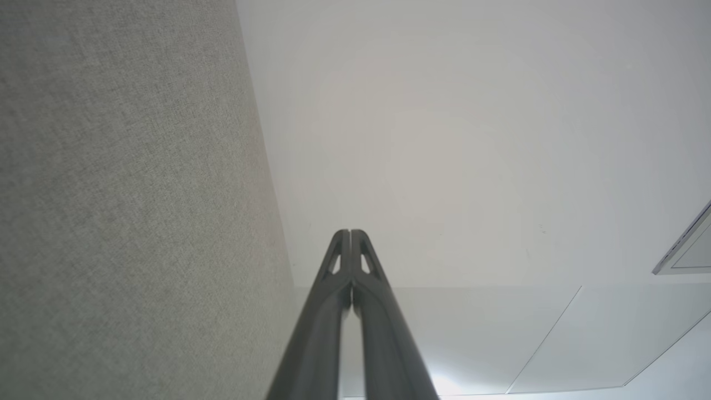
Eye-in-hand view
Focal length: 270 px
distance camera the spot at (78, 358)
Answer:
12.7 cm
Is the spot at (299, 229) less than 200 cm away from where the picture was taken?
Answer:
yes
dist the spot at (151, 119) to the spot at (509, 115)?
Answer:
53.0 cm
Distance from camera to the spot at (426, 276): does it exceed 50 cm?
Answer:
yes
Report the depth value at the spot at (151, 119).
Answer:
17.3 cm
How much distance lies between the spot at (426, 276) and the spot at (91, 96), point to point?
Answer:
77.1 cm
Camera-wise, the spot at (91, 96) or the spot at (509, 115), which is closer?
Answer:
the spot at (91, 96)
Give the depth of the spot at (526, 98) relative to the camera.
Answer:
46.7 cm
